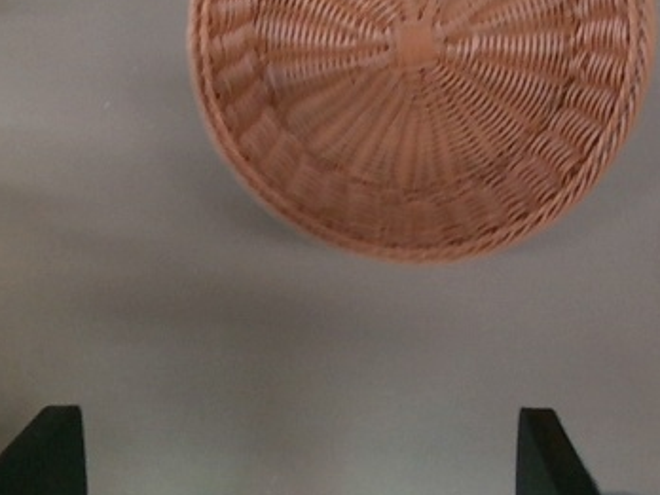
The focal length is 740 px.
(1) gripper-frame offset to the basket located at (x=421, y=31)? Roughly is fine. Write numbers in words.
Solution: Right by fifty-five millimetres; up by ninety-seven millimetres; forward by three hundred sixty-two millimetres
